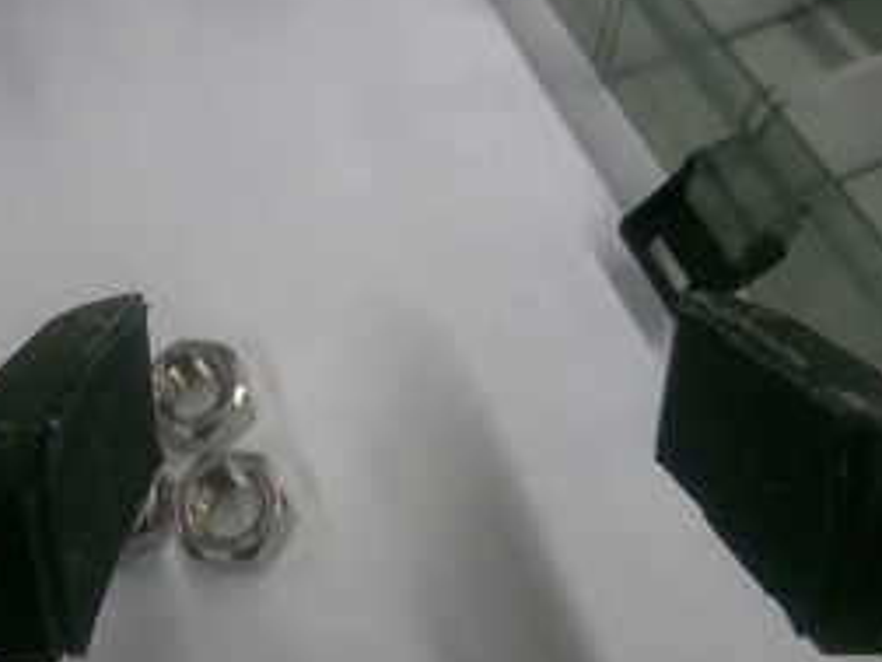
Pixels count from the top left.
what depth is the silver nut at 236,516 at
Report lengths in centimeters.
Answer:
Its depth is about 15.4 centimetres.
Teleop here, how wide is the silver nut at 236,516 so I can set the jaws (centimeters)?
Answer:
About 2.2 centimetres.
